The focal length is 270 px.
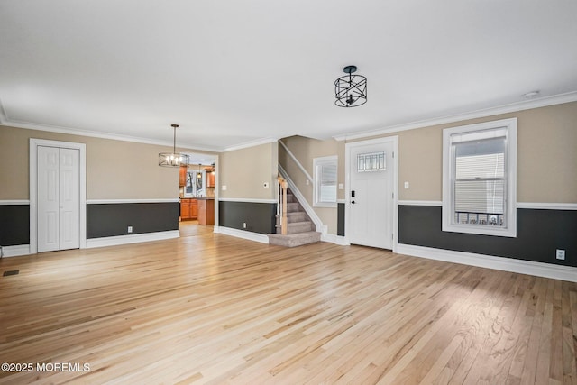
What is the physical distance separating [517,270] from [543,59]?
2.91 metres

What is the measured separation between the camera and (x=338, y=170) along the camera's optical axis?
20.6 feet

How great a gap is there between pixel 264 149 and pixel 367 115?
113 inches

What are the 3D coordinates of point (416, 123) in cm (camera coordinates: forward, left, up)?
(502, -236, 127)

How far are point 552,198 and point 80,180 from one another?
8.22 m

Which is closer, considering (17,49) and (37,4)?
(37,4)

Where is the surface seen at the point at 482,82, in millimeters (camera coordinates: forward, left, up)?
(3227, -2312, 1309)

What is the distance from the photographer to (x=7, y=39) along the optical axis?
7.56ft

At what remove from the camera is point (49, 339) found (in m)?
2.19

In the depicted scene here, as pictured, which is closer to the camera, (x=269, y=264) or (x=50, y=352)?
(x=50, y=352)

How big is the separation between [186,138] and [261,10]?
5.15 m

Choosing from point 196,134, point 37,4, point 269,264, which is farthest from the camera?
point 196,134

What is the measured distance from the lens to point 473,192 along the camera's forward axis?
14.5 feet

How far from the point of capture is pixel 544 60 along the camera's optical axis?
269 centimetres

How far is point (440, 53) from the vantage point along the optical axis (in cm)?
255

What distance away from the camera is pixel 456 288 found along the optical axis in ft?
11.0

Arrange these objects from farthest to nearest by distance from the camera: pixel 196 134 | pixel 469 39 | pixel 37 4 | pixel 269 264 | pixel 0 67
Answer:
1. pixel 196 134
2. pixel 269 264
3. pixel 0 67
4. pixel 469 39
5. pixel 37 4

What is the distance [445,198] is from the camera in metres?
4.68

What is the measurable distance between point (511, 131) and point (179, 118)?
535cm

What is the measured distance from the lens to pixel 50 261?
4.60m

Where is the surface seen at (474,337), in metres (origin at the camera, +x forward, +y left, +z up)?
(2.22, -1.52, -1.19)

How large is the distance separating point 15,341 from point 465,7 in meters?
4.24

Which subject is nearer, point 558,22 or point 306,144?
point 558,22
